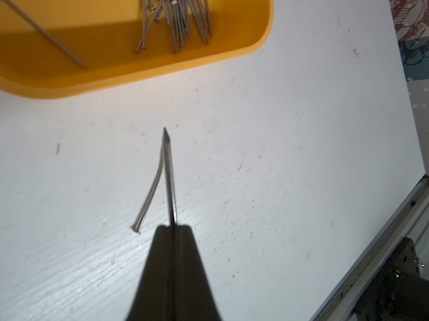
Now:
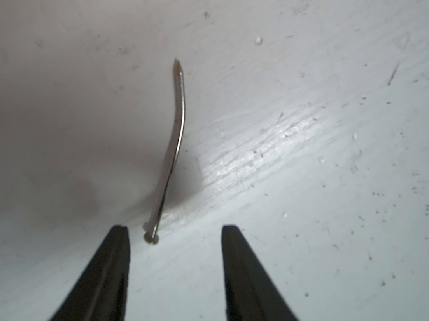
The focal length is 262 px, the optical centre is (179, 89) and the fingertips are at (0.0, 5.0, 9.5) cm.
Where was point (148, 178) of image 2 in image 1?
[140, 198]
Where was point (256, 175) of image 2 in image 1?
[186, 205]
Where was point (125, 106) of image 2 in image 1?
[138, 159]
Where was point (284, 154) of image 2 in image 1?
[198, 196]
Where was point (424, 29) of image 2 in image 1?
[250, 149]
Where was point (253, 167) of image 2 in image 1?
[185, 200]
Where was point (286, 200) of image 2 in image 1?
[196, 220]
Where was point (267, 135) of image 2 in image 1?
[192, 185]
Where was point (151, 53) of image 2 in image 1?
[154, 137]
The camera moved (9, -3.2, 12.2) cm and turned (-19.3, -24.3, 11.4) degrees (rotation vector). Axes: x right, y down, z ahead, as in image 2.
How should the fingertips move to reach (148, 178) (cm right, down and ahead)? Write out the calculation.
In image 1: (140, 198)
Lens distortion: small
Corrected for the turn = (140, 198) rotated by (19.3, 24.3, -11.4) degrees = (266, 100)
Parallax in x = 266 - 148 = 118 px
Pixels from centre = 266 - 179 = 87 px
Depth = (focal length * move right - pixels from centre * move ahead) / parallax = (262 * 9 - 87 * 12.2) / 118 = (2358 - 1061.4) / 118 = 1296.6 / 118 = 11.0 cm
Right of the camera: about -1.3 cm
Down from the camera: about 3.5 cm
Offset = (right, down, depth) - fingertips = (-1.3, 3.5, 11.0) - (0.0, 5.0, 9.5) = (-1.3, -1.5, 1.5) cm
Is that point where the fingertips would close? no
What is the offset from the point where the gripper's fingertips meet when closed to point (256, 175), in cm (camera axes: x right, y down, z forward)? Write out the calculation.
In image 1: (186, 205)
Lens distortion: small, but non-square pixels can throw off triangulation
Estimated depth: about 12.0 cm
Right of the camera: about 3.6 cm
Down from the camera: about 3.7 cm
Offset = (right, down, depth) - fingertips = (3.6, 3.7, 12.0) - (0.0, 5.0, 9.5) = (3.6, -1.3, 2.5) cm
Is that point where the fingertips would close? no
